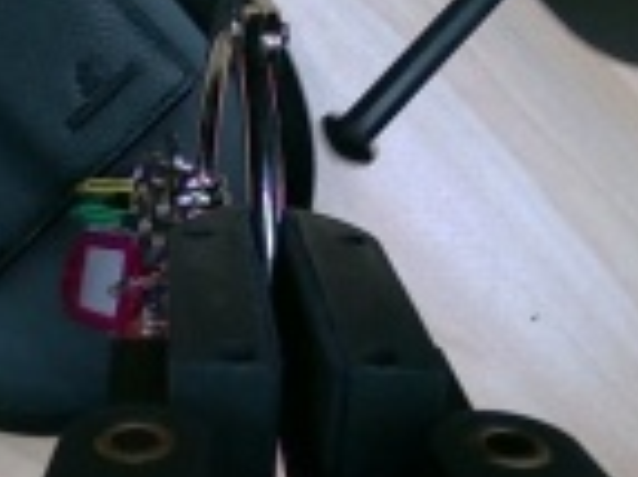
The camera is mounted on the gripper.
How far away does the spot at pixel column 443, row 140 sit from the point where this was shot in centimeters? Leave out the unit.
33

What distance separates the spot at pixel column 519, row 385 from the camera in centimeters? Leave out the unit.
34

The spot at pixel column 506, row 465 — depth in centimeters? Leave out the unit.
7

For the spot at pixel column 6, row 251 and the spot at pixel column 461, row 327, which is farther from the camera?
spot at pixel column 461, row 327

Along the viewing direction, how far away is the spot at pixel column 109, row 78 in centimeters? Leave out the unit.
30

How far does the camera sit from the spot at pixel column 448, row 242 in centimeters? Leave out the unit.
33

The spot at pixel column 448, row 242 and the spot at pixel column 461, row 327: distance in centimeters? Leave out the unit.
3

Distance between the spot at pixel column 519, row 385 and the spot at pixel column 443, row 140 please
(Unit: centimeters) Leave out the unit.
9

